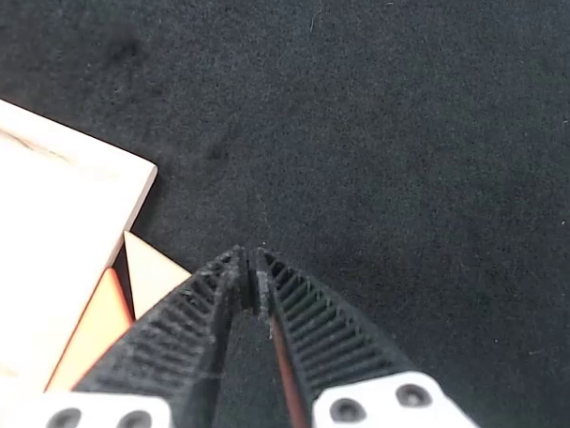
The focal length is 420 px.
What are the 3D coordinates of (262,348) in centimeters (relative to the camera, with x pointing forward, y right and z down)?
(16.5, -0.9, 5.2)

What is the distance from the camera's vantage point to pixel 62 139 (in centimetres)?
16.6

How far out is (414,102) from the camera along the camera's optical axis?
0.190m

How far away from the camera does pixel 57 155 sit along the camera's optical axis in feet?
0.540

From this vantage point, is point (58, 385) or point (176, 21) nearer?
point (58, 385)

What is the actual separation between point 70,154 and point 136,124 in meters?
0.027

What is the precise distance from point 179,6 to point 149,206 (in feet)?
0.289

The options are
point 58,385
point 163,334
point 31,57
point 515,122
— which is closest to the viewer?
point 163,334

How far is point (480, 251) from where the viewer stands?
7.23 inches

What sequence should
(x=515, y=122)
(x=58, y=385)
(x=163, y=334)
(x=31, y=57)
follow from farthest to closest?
(x=515, y=122)
(x=31, y=57)
(x=58, y=385)
(x=163, y=334)

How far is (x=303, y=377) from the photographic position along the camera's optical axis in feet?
0.277

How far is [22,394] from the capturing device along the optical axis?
14.9cm

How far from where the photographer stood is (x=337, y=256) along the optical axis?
0.175 m

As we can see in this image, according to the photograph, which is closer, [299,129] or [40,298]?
[40,298]

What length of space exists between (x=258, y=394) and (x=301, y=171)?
0.089 meters

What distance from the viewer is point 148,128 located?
17.2cm

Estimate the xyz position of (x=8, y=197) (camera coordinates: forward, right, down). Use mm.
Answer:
(160, -104, -6)

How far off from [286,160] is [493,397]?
0.419 feet

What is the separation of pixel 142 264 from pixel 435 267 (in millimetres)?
118

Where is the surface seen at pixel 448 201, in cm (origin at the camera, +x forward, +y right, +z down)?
(18.5, 7.1, -0.6)

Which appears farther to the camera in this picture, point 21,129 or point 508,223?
point 508,223

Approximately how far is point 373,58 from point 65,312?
6.43 inches

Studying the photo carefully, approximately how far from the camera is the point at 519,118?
0.645 feet
